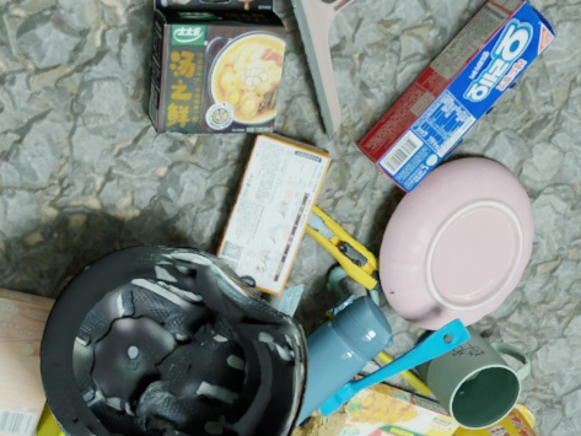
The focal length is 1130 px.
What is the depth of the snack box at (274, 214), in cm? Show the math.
Opposite edges: (300, 142), (251, 284)
Physical span across the line of sight ≈ 14.8 cm
Span in pixels = √((300 - 251)² + (284 - 142)²) = 150 px
Depth = focal length × physical span / span in pixels = 1130 × 14.8 / 150 = 111.5 cm
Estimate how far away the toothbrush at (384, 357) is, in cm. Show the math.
Opposite edges: (356, 297), (430, 395)
Physical span across the line of sight ≈ 13.5 cm
Span in pixels = √((430 - 356)² + (395 - 297)²) = 123 px
Depth = focal length × physical span / span in pixels = 1130 × 13.5 / 123 = 124.0 cm
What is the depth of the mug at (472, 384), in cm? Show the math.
Opposite edges: (450, 415), (526, 356)
Physical span across the line of sight ≈ 10.6 cm
Span in pixels = √((526 - 450)² + (415 - 356)²) = 96 px
Depth = focal length × physical span / span in pixels = 1130 × 10.6 / 96 = 124.8 cm
